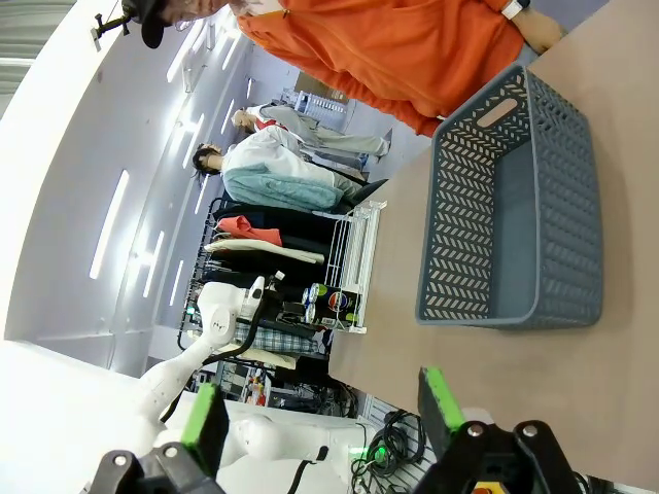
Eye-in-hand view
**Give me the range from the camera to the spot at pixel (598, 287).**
0.33 m.

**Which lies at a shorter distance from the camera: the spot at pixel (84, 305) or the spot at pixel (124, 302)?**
The spot at pixel (84, 305).

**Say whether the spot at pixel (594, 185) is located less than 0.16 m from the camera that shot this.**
No.

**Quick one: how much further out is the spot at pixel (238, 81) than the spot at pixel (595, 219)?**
4.94 m.

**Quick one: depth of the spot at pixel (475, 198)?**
0.54 m.

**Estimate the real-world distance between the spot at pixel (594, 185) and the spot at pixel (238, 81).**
5.84 m.

